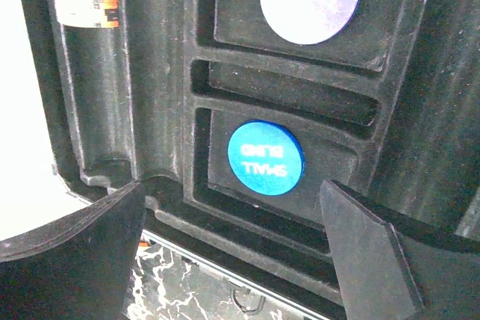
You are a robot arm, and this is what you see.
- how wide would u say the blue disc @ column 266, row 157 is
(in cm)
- The blue disc @ column 266, row 157: about 4.9 centimetres.
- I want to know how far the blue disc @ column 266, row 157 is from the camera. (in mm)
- Roughly 195 millimetres.
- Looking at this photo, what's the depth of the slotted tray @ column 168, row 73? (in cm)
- It's 21.0 centimetres away.
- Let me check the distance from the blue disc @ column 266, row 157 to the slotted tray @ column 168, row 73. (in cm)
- Estimated: 8.4 centimetres.
